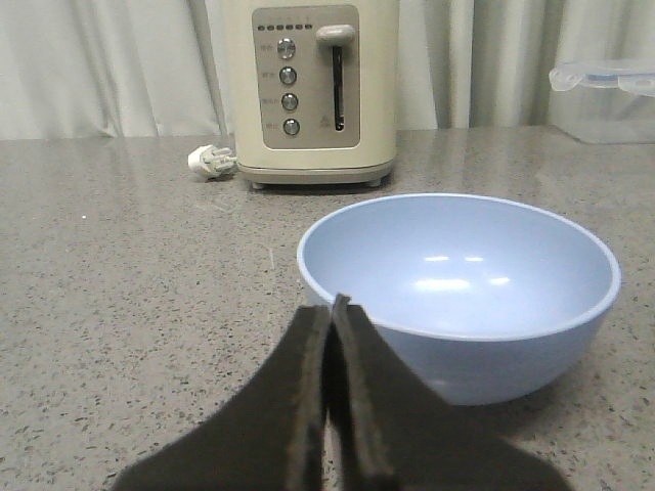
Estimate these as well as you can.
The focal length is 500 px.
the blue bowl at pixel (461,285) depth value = 27.8 cm
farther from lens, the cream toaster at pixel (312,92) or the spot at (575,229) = The cream toaster at pixel (312,92)
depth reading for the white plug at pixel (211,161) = 48.8 cm
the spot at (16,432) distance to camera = 20.8 cm
